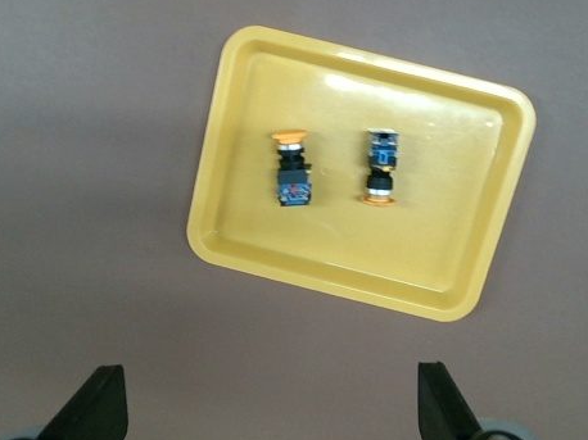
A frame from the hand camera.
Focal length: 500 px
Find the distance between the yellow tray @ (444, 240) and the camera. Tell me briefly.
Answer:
In camera coordinates, the yellow tray @ (444, 240) has a depth of 563 millimetres.
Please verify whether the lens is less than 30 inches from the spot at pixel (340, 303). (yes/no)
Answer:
yes
